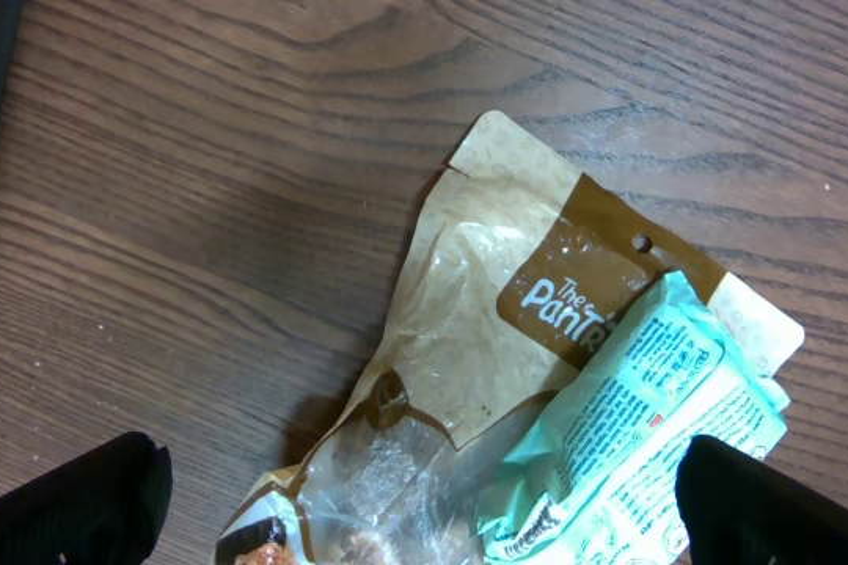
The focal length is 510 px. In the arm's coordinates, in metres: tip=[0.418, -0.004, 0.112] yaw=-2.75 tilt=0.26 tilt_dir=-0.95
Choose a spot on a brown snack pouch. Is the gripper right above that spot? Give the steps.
Brown snack pouch: at (537, 256)
Going straight down, the gripper lands at: (417, 327)
Offset right in the image ≈ 0.042 m
Offset up in the image ≈ 0.025 m
Image right, in the arm's axes = (cos(yaw), sin(yaw)) = (cos(-2.75), sin(-2.75)) = (-0.924, -0.382)
Image up, in the arm's axes = (-sin(yaw), cos(yaw)) = (0.382, -0.924)
Move = offset right · image right + offset up · image up = 0.042 · (-0.924, -0.382) + 0.025 · (0.382, -0.924) = (-0.029, -0.039) m
Target = tip + move = (0.418, -0.004) + (-0.029, -0.039) = (0.389, -0.043) m
Distance to move = √((-0.029)² + (-0.039)²) = 0.049 m
Lined up (within 0.02 m)? 0.049 ≥ 0.02, so no
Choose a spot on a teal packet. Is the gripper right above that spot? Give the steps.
Teal packet: at (577, 503)
Going straight down, the gripper lands at: (417, 327)
Offset right in the image ≈ 0.055 m
Offset up in the image ≈ -0.054 m
Image right, in the arm's axes = (cos(yaw), sin(yaw)) = (cos(-2.75), sin(-2.75)) = (-0.924, -0.382)
Image up, in the arm's axes = (-sin(yaw), cos(yaw)) = (0.382, -0.924)
Move = offset right · image right + offset up · image up = 0.055 · (-0.924, -0.382) + (-0.054) · (0.382, -0.924) = (-0.071, 0.029) m
Target = tip + move = (0.418, -0.004) + (-0.071, 0.029) = (0.347, 0.025) m
Distance to move = √((-0.071)² + 0.029²) = 0.077 m
Lined up (within 0.02 m)? 0.077 ≥ 0.02, so no
